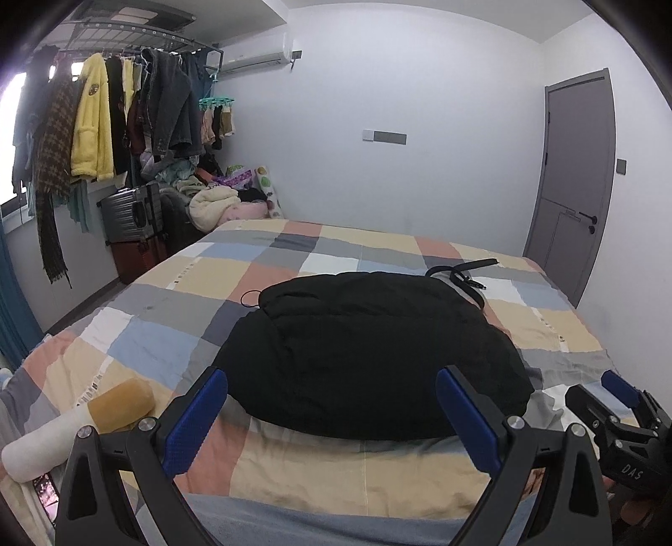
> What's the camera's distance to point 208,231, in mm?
Around 1880 mm.
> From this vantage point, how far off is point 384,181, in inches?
Maybe 74.6 in.
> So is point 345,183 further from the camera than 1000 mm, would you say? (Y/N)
Y
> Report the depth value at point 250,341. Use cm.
I'd estimate 36.5 cm.
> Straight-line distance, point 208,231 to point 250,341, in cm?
It's about 184.1 cm.
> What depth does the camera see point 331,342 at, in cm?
Roughly 35.6 cm from the viewpoint.
